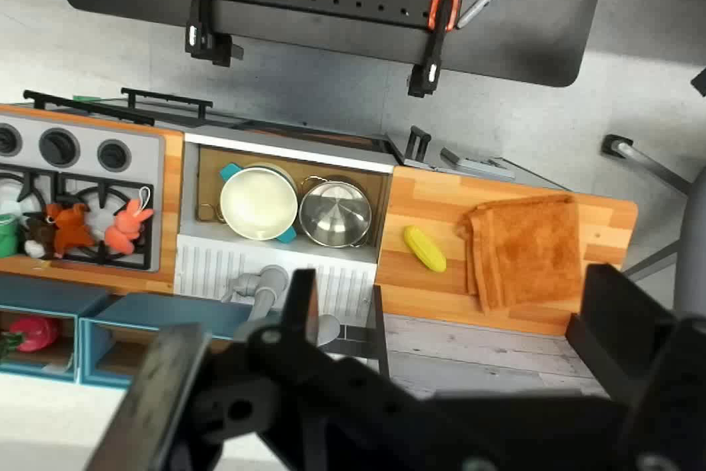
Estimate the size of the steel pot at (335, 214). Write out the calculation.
Physical size ≈ 12.4 cm
Edges: (298, 213), (371, 215)
Size in the image = √((371 - 298)² + (215 - 213)²) = 73 px
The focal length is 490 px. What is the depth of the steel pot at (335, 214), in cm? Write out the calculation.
Depth = focal length × physical size / size in the image = 490 × 12.4 / 73 = 83.2 cm
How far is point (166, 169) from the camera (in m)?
0.75
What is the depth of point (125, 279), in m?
0.80
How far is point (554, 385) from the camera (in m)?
0.71
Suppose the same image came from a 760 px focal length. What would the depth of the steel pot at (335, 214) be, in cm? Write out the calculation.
Depth = focal length × physical size / size in the image = 760 × 12.4 / 73 = 129.1 cm
